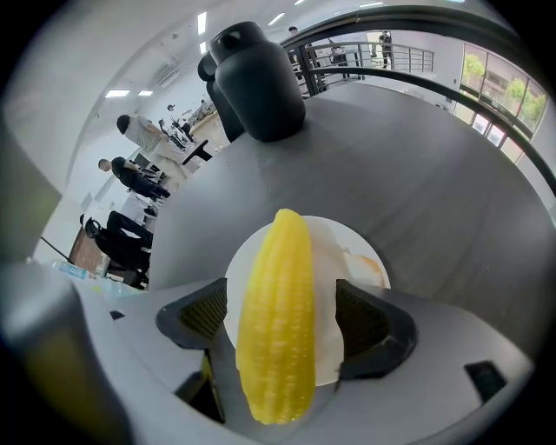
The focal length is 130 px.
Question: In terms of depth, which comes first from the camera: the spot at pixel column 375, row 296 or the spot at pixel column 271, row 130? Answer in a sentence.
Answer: In this photo, of the spot at pixel column 375, row 296 and the spot at pixel column 271, row 130, the one closer to the camera is the spot at pixel column 375, row 296.

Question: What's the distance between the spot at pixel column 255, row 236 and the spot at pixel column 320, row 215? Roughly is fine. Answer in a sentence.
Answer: From the spot at pixel column 255, row 236 to the spot at pixel column 320, row 215 it is 7 centimetres.

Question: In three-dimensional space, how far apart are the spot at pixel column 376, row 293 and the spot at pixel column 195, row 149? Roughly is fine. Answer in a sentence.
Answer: As the crow flies, the spot at pixel column 376, row 293 to the spot at pixel column 195, row 149 is 113 centimetres.

